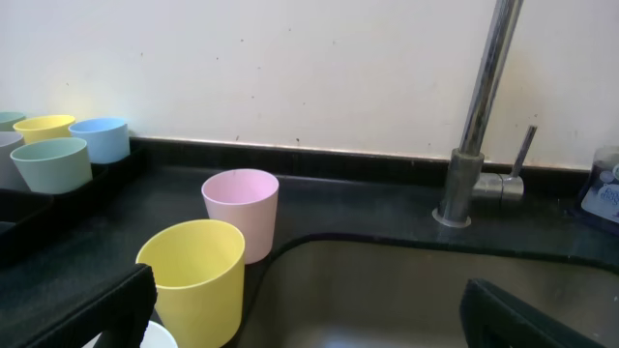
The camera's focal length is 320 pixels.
<question>From the camera's viewpoint, would 'go right of the pink cup located at x=239, y=191' be a good hint for finding the tap?</question>
<answer>yes</answer>
<question>Holding the gripper still, which way must the teal cup located at x=52, y=162 be shifted, left or right as the camera sees it, to end up at the gripper?</question>
<answer>right</answer>
<question>Would sliding the tap leftward in the image start closing the horizontal gap to the pink cup located at x=239, y=191?</question>
<answer>yes</answer>
<question>From the camera's view, to sweep the teal cup located at x=52, y=162 away from the gripper, do you sweep to the left?</question>
<answer>yes</answer>
